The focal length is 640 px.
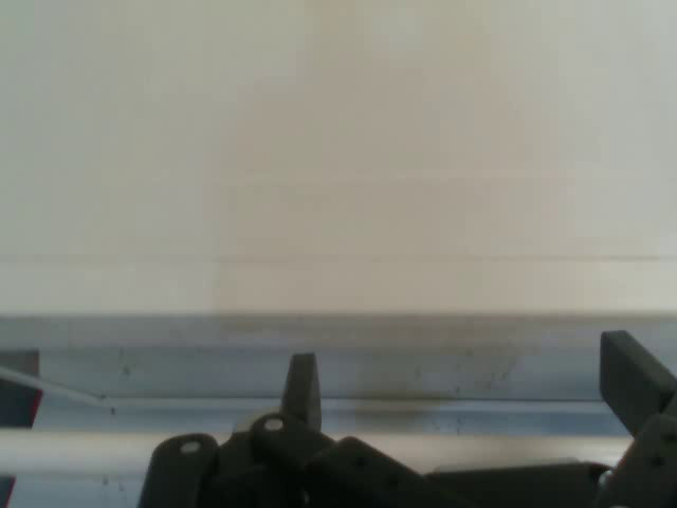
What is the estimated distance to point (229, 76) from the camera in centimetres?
27.6

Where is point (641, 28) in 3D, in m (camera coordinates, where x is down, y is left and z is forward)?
(-0.096, -0.129, 0.275)

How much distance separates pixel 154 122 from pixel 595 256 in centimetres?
18.5

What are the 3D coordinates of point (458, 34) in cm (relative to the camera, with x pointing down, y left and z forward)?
(-9.5, -5.2, 27.8)

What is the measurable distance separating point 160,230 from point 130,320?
3.7cm

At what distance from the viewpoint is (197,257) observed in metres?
0.249

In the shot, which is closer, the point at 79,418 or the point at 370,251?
the point at 370,251

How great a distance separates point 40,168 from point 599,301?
0.227 m

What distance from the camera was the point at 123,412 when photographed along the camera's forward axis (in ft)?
1.656

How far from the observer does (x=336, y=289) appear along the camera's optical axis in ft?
0.794

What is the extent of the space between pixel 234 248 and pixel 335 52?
0.321 ft

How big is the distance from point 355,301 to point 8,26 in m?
0.204

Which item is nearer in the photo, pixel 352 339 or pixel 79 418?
pixel 352 339

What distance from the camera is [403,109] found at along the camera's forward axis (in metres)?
0.267

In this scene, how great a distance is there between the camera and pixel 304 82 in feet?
0.898

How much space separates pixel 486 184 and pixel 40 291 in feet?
0.584

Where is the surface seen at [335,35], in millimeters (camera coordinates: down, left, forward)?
(-95, 1, 281)

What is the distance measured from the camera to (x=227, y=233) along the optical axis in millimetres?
252

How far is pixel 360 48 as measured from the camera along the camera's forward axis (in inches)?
10.95

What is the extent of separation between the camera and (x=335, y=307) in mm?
240
